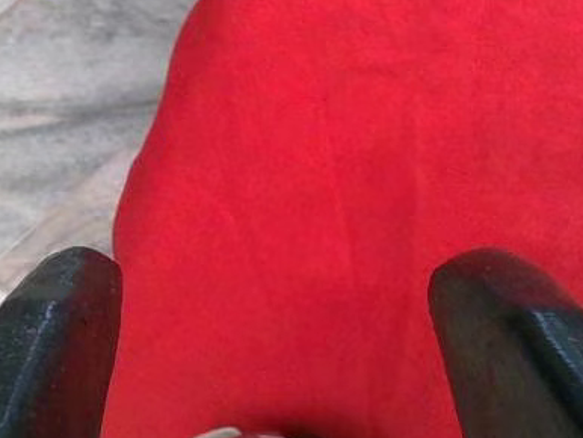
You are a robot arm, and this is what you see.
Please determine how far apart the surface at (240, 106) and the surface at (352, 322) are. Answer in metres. approximately 0.109 m
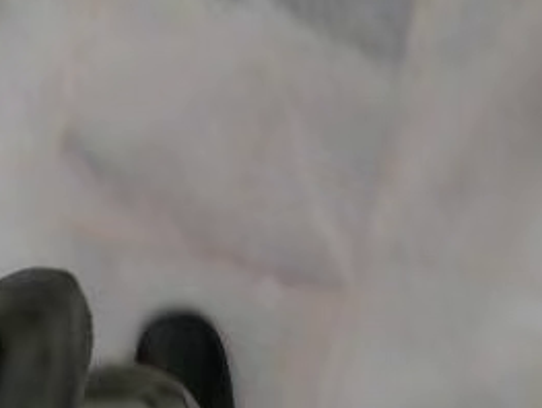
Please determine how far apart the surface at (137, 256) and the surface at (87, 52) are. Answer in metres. approximately 0.161 m
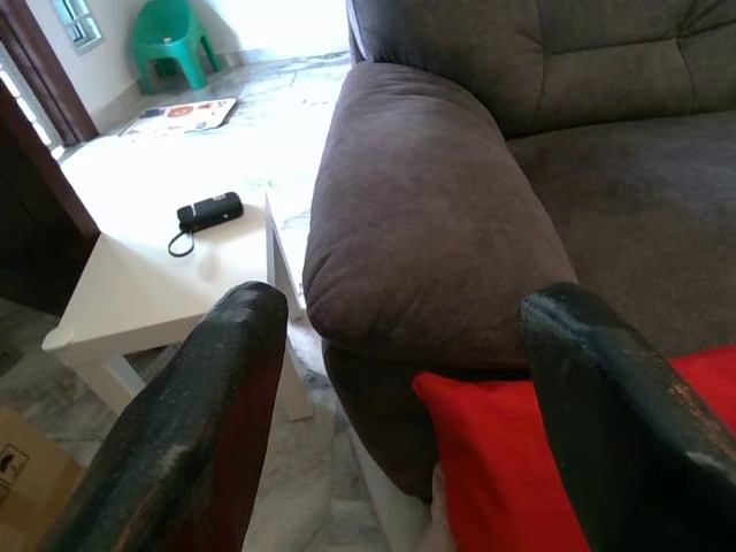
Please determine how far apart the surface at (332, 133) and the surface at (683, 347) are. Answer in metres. approximately 0.490 m
